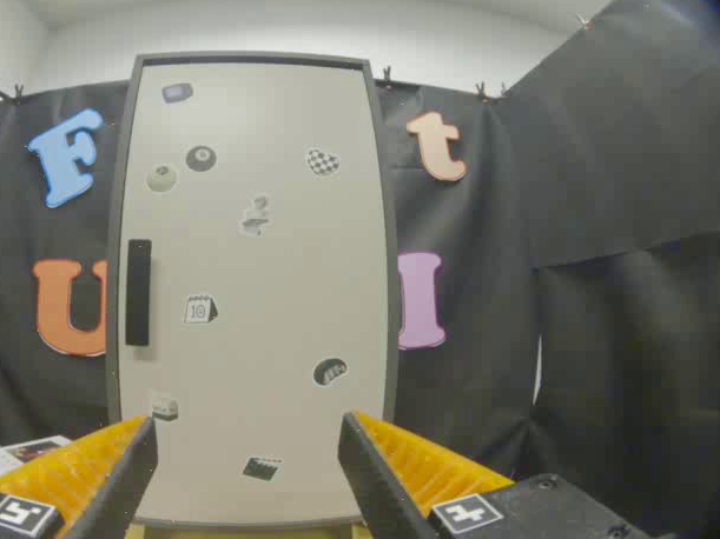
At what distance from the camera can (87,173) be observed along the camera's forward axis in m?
0.910

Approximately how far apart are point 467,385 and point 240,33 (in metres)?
1.989

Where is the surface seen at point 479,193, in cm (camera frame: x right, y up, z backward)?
(42.3, 28.6, -123.4)

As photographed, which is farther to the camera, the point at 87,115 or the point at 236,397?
the point at 87,115

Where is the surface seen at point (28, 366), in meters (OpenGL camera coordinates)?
(-0.918, -0.340, -0.744)

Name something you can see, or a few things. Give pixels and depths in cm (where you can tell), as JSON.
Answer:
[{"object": "flat printed sheet", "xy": [19, 454], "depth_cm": 44.2}, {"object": "dark vertical handle", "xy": [137, 293]}, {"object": "tall pale shoe cabinet", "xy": [257, 313]}]

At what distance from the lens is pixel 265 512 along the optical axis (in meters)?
0.458

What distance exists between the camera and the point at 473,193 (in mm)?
1228

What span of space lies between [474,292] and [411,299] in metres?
0.226

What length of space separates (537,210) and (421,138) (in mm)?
474

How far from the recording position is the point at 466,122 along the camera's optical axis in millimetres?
1286

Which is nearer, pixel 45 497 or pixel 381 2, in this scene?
pixel 45 497

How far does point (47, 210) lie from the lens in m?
0.855

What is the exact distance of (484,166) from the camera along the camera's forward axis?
1.247 meters

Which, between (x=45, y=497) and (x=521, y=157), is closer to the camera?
(x=45, y=497)

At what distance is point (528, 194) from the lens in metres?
1.135

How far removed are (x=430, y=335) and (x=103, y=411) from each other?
0.993m

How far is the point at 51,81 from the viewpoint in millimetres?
1181
